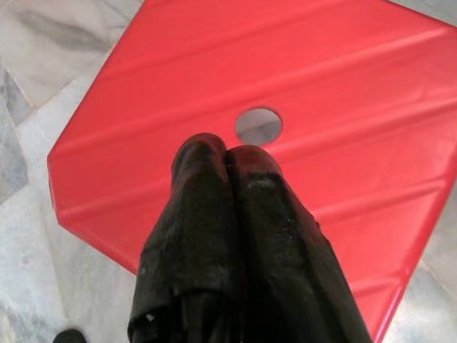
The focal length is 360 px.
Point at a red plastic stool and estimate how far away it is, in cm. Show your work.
Position in the image: (303, 55)
Endpoints: (105, 63), (439, 215)
Apparent size = √((439 − 105)² + (215 − 63)²) = 367 px
True size ≈ 26.6 cm
Distance from the camera = focal length × true size ÷ apparent size = 360 × 26.6 ÷ 367 = 26.1 cm
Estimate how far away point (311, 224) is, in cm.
6.5
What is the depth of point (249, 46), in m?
0.272
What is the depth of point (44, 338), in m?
0.689
